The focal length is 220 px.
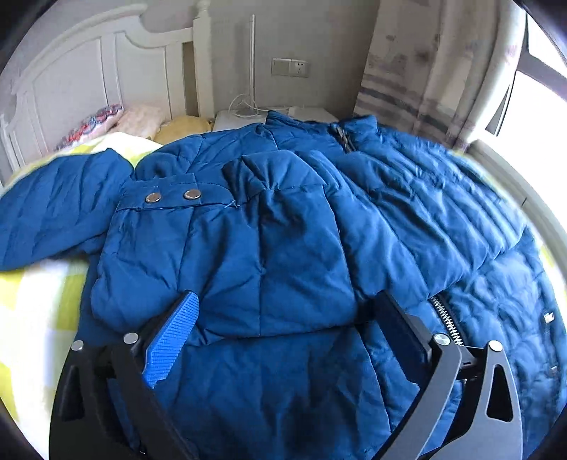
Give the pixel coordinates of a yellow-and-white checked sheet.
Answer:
(32, 311)

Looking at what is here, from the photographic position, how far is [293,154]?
17.9cm

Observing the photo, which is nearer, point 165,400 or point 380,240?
point 165,400

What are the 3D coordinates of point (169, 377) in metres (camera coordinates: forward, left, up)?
(0.084, 0.061, -0.075)

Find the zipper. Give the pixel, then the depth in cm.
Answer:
(447,320), 11.0 cm

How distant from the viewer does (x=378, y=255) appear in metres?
0.122

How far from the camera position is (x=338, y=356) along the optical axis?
3.85 inches

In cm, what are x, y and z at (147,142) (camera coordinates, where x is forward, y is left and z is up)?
(28.6, 22.8, 15.1)

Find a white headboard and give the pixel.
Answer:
[89,78]

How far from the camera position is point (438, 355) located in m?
0.057

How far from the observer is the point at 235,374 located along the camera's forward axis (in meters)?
0.090

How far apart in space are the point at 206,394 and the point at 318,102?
113.5cm

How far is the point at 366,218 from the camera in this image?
136 mm

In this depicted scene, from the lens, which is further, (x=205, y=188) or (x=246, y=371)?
(x=205, y=188)

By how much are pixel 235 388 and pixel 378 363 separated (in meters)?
0.074

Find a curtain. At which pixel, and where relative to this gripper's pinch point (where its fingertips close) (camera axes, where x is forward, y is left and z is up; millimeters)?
[418,71], offset (374, -474, 616)

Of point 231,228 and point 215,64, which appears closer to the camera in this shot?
point 231,228

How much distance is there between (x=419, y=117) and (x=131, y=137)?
79.2 centimetres

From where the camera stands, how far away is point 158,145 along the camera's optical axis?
0.296 m

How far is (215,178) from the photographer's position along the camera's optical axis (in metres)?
0.165

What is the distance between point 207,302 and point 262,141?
8.34 inches
